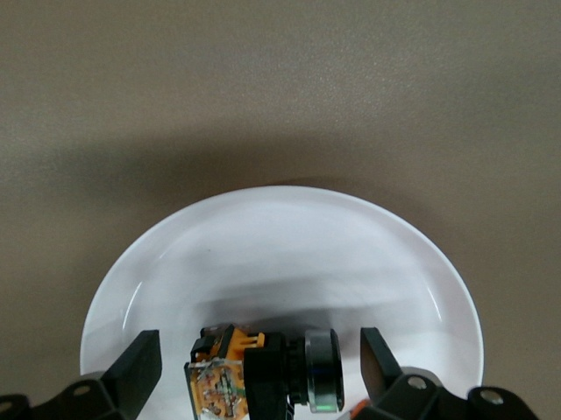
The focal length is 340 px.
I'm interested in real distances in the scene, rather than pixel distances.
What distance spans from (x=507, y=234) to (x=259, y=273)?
0.121 meters

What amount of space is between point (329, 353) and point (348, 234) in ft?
0.179

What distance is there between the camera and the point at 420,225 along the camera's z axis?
16.1 centimetres

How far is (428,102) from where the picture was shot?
5.79 inches

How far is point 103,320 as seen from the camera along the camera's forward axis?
155mm

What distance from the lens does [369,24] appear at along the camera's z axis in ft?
0.456

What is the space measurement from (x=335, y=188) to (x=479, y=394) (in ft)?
0.306

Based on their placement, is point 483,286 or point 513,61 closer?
point 513,61

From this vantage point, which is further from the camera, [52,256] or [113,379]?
[52,256]

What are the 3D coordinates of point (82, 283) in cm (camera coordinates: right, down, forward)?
(-9.7, 3.5, 16.3)

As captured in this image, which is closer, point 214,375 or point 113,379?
point 113,379

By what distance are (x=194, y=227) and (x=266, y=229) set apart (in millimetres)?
32

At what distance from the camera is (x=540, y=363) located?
180 mm

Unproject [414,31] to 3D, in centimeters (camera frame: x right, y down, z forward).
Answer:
(5.5, -7.5, 14.0)

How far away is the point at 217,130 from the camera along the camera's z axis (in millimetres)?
148

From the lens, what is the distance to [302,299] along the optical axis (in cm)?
16.6

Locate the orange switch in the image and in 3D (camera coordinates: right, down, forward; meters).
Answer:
(264, 372), at (-0.008, 0.070, 0.146)

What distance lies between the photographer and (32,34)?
13.7 cm
